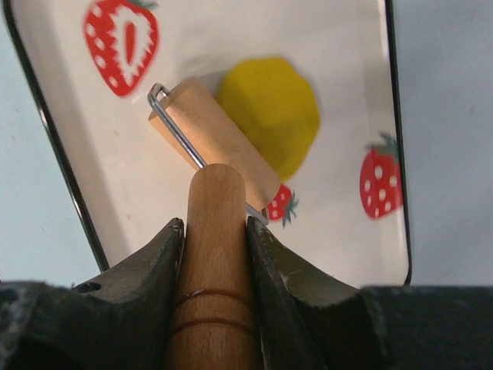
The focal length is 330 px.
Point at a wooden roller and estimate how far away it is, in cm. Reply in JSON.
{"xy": [213, 335], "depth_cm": 9.0}
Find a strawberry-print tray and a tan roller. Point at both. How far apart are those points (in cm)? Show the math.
Strawberry-print tray: at (102, 48), depth ≈ 20.8 cm
Tan roller: at (213, 134), depth ≈ 20.3 cm
Offset in the image plane ≈ 8.9 cm
Depth offset = 20.8 − 20.3 = 0.5 cm
Total distance = √(offset in the image plane² + depth offset²) = √(8.9² + 0.5²) = 8.9 cm
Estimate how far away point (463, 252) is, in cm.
37.0
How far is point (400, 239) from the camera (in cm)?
32.2
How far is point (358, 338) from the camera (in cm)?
4.4
